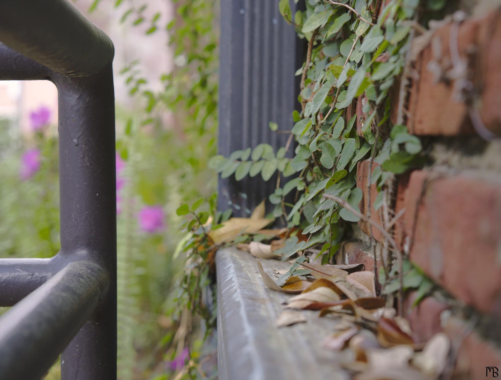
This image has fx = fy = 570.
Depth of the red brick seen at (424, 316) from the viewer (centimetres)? 57.3 centimetres
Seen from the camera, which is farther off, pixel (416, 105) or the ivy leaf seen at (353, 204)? the ivy leaf seen at (353, 204)
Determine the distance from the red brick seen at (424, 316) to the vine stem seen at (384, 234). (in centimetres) 9.8 centimetres
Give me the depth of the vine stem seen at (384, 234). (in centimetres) 62.4 centimetres
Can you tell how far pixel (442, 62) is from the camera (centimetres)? 54.6 centimetres
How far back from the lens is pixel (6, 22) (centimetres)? 53.7 centimetres
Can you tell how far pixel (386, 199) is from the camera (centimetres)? 64.2 centimetres
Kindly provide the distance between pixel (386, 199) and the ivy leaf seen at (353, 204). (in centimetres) 11.1 centimetres
